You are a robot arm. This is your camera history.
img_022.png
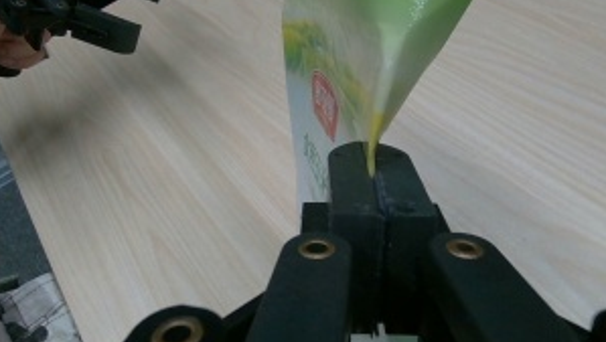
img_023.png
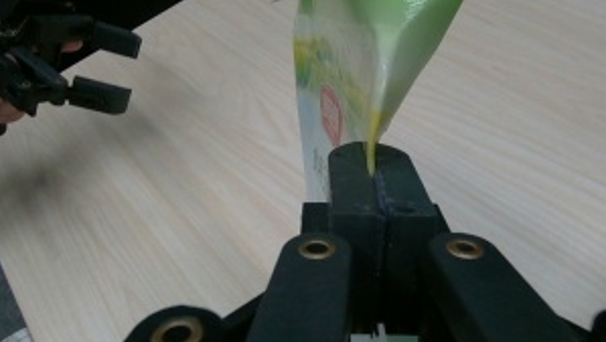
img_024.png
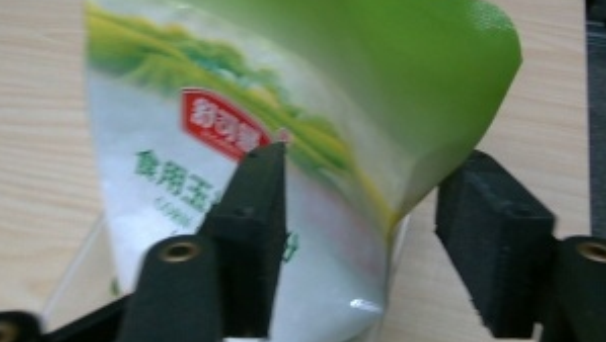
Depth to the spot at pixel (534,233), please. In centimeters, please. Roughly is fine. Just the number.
7
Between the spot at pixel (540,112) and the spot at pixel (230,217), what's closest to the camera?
spot at pixel (230,217)
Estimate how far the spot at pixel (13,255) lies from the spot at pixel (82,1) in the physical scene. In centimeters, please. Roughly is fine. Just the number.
24
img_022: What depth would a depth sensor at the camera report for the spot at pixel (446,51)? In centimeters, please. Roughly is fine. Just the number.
35
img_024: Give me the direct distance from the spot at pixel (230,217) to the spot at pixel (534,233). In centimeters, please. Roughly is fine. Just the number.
5
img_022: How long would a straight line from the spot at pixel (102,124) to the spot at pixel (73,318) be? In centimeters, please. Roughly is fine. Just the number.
17
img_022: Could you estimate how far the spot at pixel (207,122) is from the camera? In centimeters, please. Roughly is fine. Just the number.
37
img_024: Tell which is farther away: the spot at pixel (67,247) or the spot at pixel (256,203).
spot at pixel (67,247)
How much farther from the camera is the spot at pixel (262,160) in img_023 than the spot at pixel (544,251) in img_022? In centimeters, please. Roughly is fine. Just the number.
13
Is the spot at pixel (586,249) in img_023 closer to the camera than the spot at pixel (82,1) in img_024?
yes
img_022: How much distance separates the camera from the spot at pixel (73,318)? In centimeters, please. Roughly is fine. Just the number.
29
